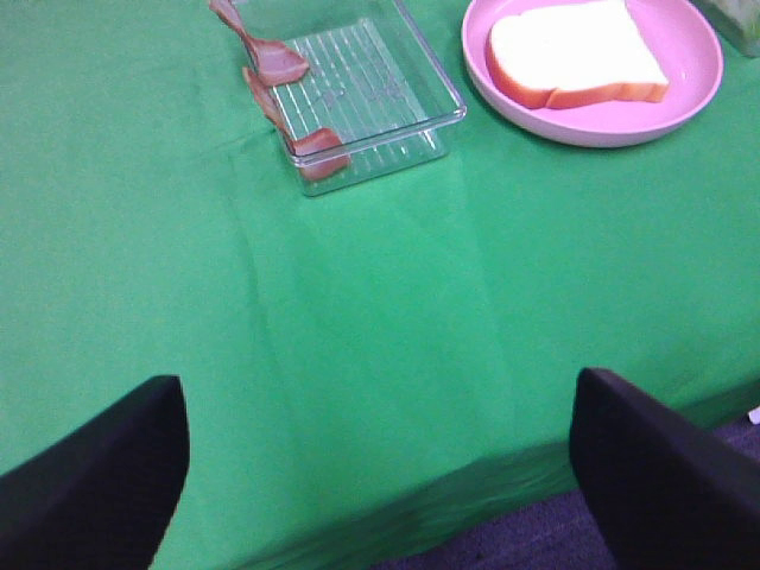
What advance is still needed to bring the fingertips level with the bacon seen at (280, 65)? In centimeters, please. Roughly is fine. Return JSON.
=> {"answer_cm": 43}
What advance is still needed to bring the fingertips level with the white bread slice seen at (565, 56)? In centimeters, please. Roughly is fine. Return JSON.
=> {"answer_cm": 40}
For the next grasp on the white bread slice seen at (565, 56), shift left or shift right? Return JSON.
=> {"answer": "right"}
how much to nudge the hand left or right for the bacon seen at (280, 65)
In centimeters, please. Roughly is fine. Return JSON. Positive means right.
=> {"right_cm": -8}
